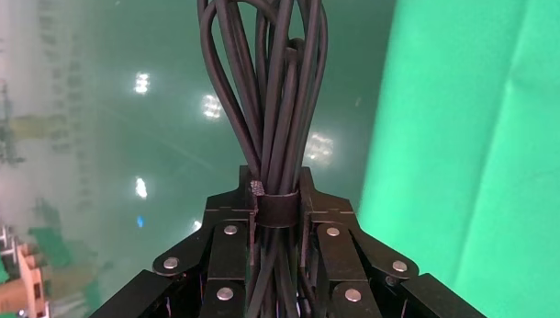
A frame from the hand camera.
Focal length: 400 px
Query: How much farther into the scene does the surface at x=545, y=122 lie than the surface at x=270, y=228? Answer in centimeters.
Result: 15.4
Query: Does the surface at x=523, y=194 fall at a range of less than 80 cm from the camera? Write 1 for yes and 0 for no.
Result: 1
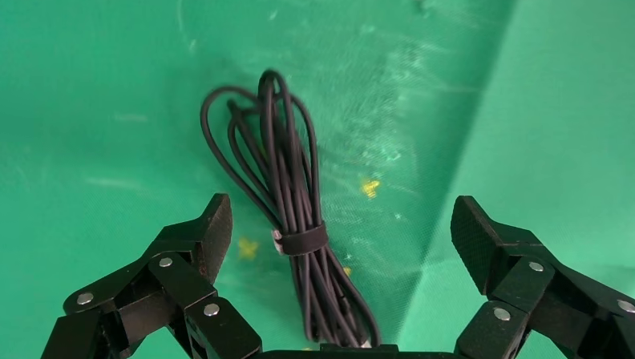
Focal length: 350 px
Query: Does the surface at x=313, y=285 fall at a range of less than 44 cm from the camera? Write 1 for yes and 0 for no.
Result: 1
